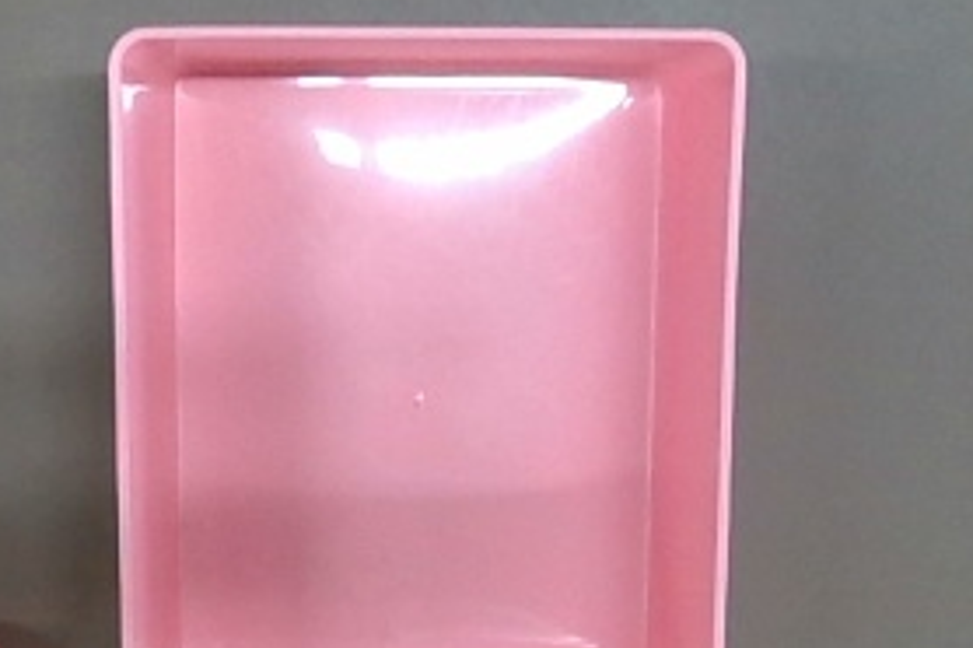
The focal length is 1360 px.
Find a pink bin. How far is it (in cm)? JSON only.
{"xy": [432, 257], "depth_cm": 61.2}
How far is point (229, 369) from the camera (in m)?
0.620
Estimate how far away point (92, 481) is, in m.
0.627
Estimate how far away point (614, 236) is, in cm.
60.9
